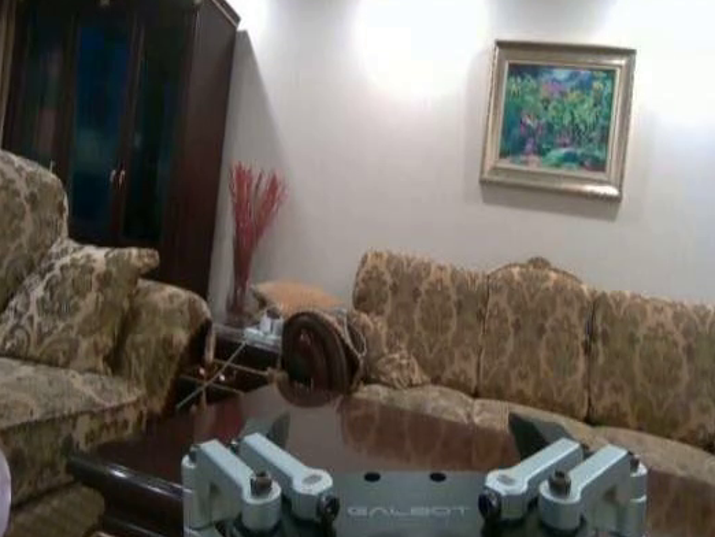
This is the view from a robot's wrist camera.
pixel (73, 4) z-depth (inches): 122.5
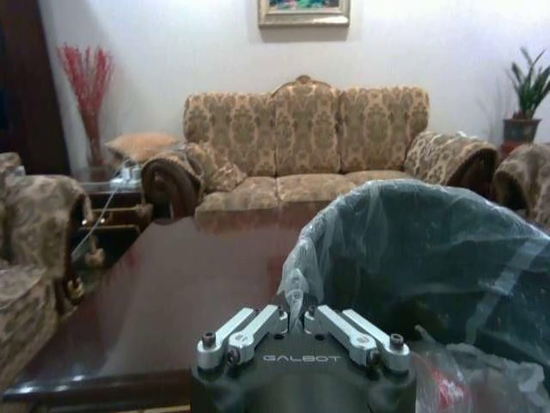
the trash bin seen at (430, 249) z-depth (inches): 10.2
